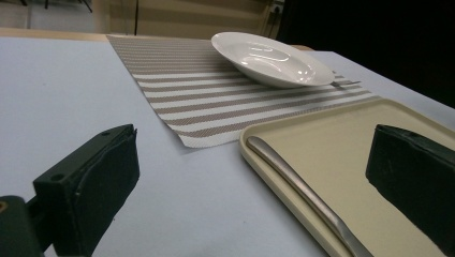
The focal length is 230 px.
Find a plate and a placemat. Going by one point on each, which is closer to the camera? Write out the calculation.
Plate: pixel (269, 61), depth ≈ 45.0 cm
Placemat: pixel (207, 101), depth ≈ 28.6 cm
Depths: 28.6 < 45.0
Closer: placemat
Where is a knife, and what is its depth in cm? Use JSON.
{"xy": [257, 144], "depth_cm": 22.5}
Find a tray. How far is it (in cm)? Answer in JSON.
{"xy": [321, 140], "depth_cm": 27.3}
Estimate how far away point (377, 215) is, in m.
0.198
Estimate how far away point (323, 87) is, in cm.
43.3
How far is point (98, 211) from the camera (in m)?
0.065
